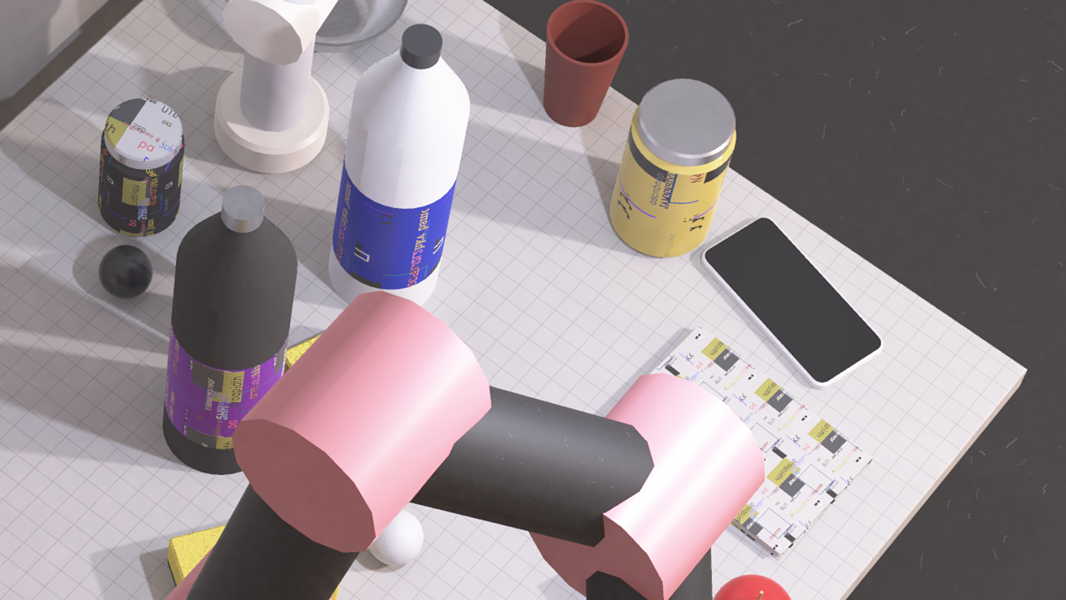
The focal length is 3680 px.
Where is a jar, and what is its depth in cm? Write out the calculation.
Pixel: (141, 167)
Opposite edges: (100, 165), (182, 169)
Span in pixels = sqrt((182 - 100)**2 + (169 - 165)**2) = 82 px
True span ~ 6.4 cm
Distance = focal length * true span / span in pixels = 3680 * 6.4 / 82 = 287.2 cm
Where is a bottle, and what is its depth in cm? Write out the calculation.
Pixel: (399, 172)
Opposite edges: (344, 157), (457, 174)
Span in pixels = sqrt((457 - 344)**2 + (174 - 157)**2) = 114 px
True span ~ 8.6 cm
Distance = focal length * true span / span in pixels = 3680 * 8.6 / 114 = 277.6 cm
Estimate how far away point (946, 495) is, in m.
3.76
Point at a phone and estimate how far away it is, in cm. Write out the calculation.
Pixel: (792, 302)
Opposite edges: (730, 234), (853, 370)
Span in pixels = sqrt((853 - 730)**2 + (370 - 234)**2) = 183 px
True span ~ 15.5 cm
Distance = focal length * true span / span in pixels = 3680 * 15.5 / 183 = 311.7 cm
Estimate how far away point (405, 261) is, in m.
2.87
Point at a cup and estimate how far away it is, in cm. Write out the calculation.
Pixel: (581, 59)
Opposite edges: (545, 61), (618, 65)
Span in pixels = sqrt((618 - 545)**2 + (65 - 61)**2) = 73 px
True span ~ 6.0 cm
Distance = focal length * true span / span in pixels = 3680 * 6.0 / 73 = 302.5 cm
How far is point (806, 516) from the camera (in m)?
2.87
